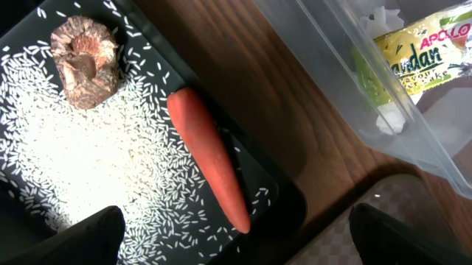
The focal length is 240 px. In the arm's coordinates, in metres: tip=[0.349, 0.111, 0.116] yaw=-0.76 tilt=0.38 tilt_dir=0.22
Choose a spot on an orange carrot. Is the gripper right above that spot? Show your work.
Orange carrot: at (192, 121)
Going straight down, the gripper lands at: (210, 157)
Gap right in the picture ≈ -0.013 m
Gap up in the picture ≈ 0.029 m
Picture right, in the arm's axes = (cos(yaw), sin(yaw)) = (cos(-0.76), sin(-0.76)) = (0.725, -0.689)
Picture up, in the arm's axes = (-sin(yaw), cos(yaw)) = (0.689, 0.725)
Move = gap right * picture right + gap up * picture up = -0.013 * (0.725, -0.689) + 0.029 * (0.689, 0.725) = (0.011, 0.030) m
New position = tip + move = (0.349, 0.111) + (0.011, 0.030) = (0.360, 0.141) m
Length of the move = sqrt(0.011^2 + 0.030^2) = 0.032 m
Lined up (within 0.02 m)? 0.032 >= 0.02, so no
